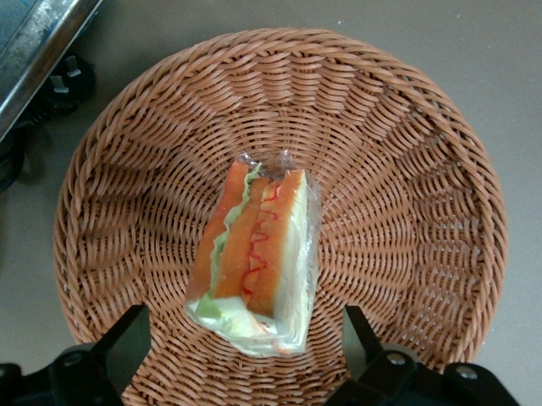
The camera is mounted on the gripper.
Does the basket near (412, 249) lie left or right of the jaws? Right
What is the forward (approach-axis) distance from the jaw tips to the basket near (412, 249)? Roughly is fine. 0.09 m
